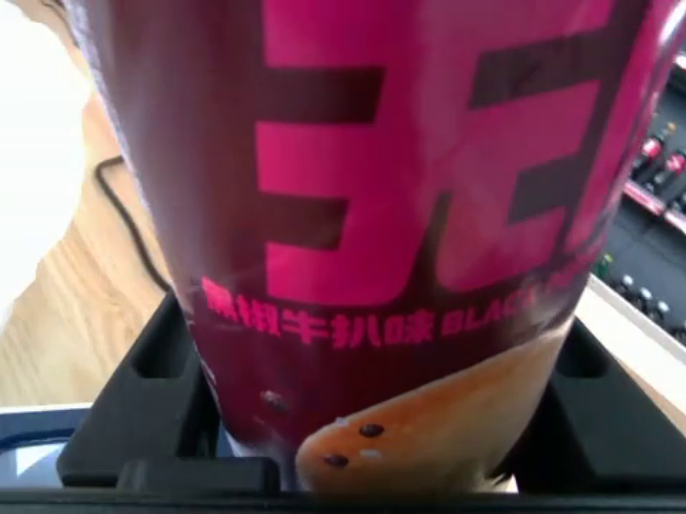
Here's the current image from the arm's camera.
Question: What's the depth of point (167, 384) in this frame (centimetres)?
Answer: 7.7

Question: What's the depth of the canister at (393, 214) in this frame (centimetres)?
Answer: 4.5

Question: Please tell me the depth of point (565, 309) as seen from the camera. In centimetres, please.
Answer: 6.2

